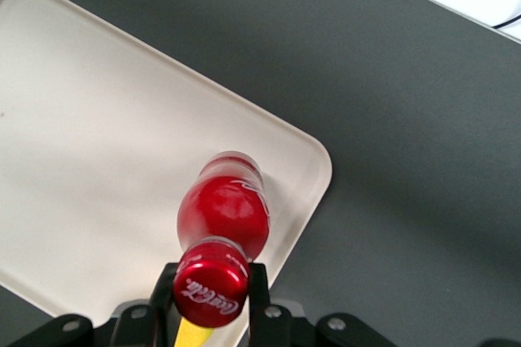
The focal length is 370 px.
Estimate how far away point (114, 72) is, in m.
0.363
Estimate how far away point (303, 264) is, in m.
0.353
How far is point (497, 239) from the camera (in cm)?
34.9
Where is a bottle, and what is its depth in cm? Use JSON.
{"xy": [223, 214], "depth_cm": 18.0}
